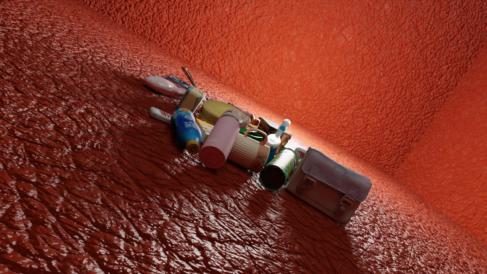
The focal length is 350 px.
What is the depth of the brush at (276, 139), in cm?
117.2
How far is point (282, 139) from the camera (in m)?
1.412
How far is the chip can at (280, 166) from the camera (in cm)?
100.2
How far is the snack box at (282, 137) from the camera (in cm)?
133.5
